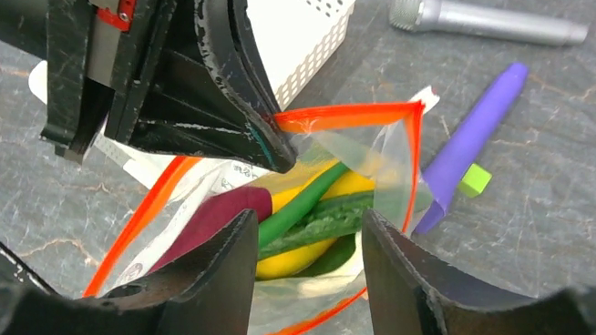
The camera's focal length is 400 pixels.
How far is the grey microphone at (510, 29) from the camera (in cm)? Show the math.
Real size ≈ 23.2 cm
Endpoints: (391, 5), (580, 43)
Size in the image = √((580 - 391)² + (43 - 5)²) = 193 px
Depth = focal length × real size / size in the image = 400 × 23.2 / 193 = 48.1 cm
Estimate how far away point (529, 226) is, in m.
0.42
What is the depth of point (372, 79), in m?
0.47
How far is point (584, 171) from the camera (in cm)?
44.1
